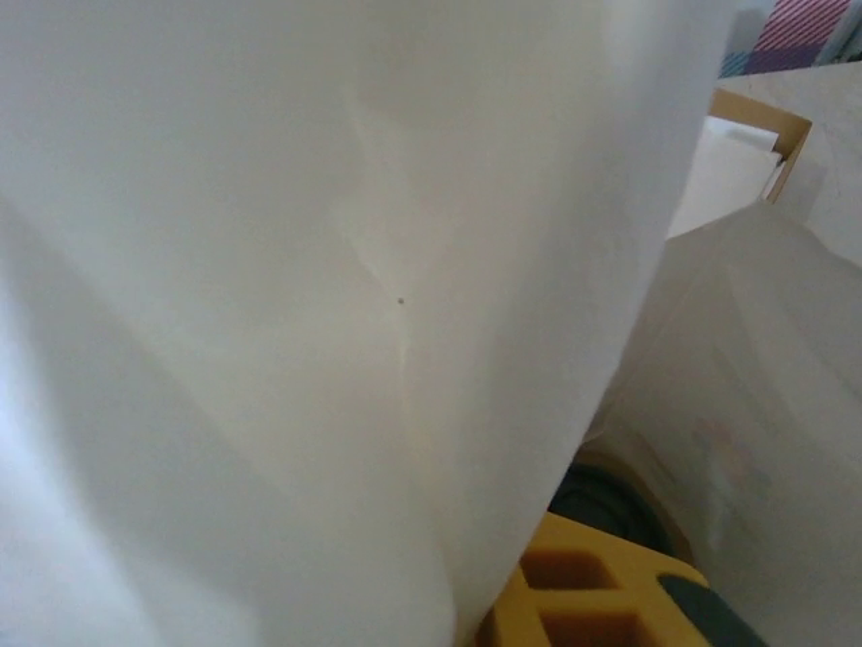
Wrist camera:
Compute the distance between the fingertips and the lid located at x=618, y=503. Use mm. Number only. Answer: 162
